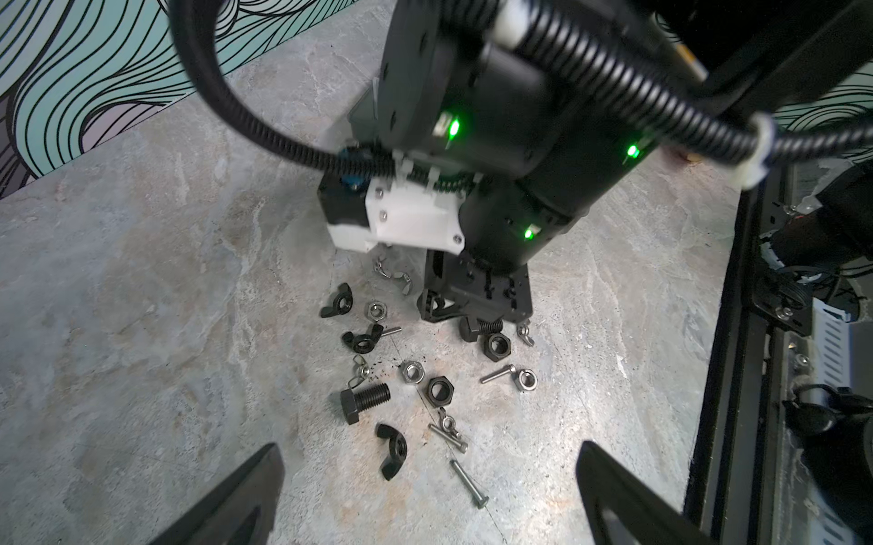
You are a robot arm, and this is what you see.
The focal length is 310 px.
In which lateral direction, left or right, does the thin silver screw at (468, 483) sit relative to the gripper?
right
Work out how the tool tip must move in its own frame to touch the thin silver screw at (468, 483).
right by 1.2 inches; down by 6.6 inches; forward by 3.6 inches
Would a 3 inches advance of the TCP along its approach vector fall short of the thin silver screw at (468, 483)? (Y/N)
Y
